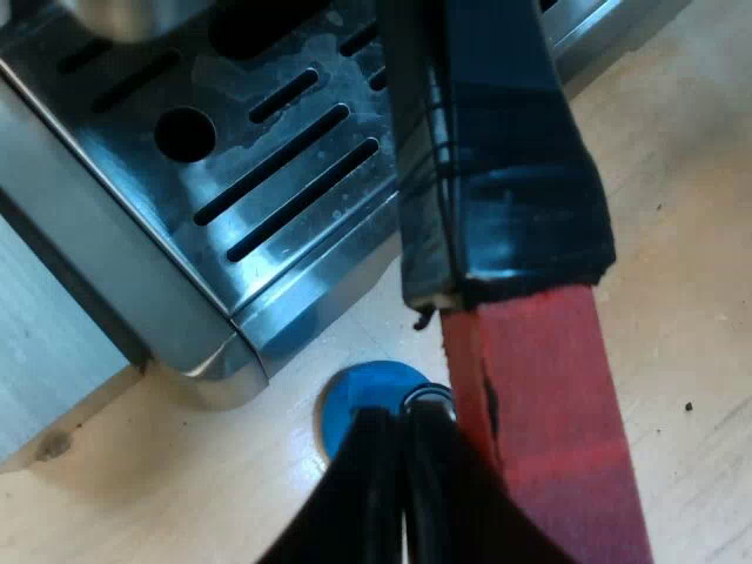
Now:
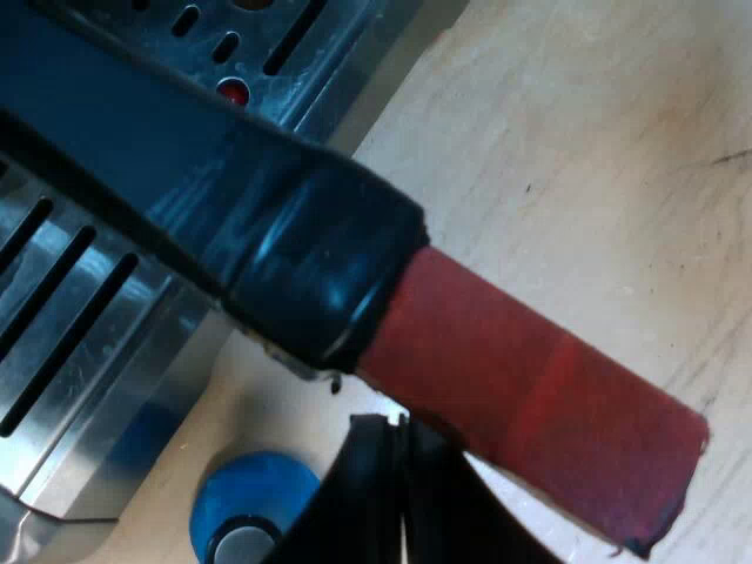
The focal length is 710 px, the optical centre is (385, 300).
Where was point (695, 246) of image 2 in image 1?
out of view
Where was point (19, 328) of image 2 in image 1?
[263, 172]
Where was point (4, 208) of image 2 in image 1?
[276, 65]
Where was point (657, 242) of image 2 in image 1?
out of view
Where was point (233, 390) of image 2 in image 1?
hidden
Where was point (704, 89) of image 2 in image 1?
out of view
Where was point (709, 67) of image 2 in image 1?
out of view
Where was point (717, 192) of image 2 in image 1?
out of view
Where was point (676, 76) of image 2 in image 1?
out of view
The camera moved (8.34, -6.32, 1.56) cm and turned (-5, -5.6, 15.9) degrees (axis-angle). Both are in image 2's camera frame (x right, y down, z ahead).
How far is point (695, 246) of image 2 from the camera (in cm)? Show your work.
In image 1: out of view, so can't triangulate
Depth ≈ 32.4 cm
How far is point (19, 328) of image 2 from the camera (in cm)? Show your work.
In image 1: (263, 172)
Lens distortion: small
With the camera's turn undone = (263, 172) rotated by (5, 5.6, -15.9) degrees = (292, 139)
Shift in x = 292 − 19 = 273 px
Pixels from centre = 292 − 385 = -93 px
Depth = (focal length × move right − pixels from centre × move ahead) ÷ shift = (710 × 8.34 − (-93) × 1.56) ÷ 273 = (5921.4 − (-145.08)) ÷ 273 = 6066.48 ÷ 273 = 22.2 cm
